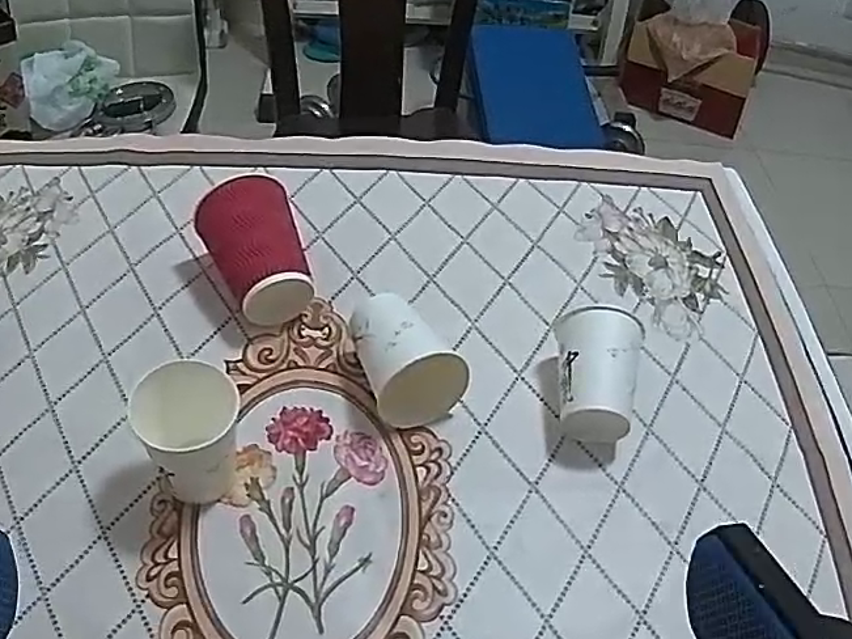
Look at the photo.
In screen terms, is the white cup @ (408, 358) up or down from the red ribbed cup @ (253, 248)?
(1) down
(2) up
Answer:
1
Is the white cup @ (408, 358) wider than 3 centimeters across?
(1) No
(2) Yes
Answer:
2
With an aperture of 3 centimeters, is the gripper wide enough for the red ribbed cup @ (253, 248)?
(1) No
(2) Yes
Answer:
1
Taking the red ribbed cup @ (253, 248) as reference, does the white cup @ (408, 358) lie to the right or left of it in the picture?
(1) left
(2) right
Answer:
2
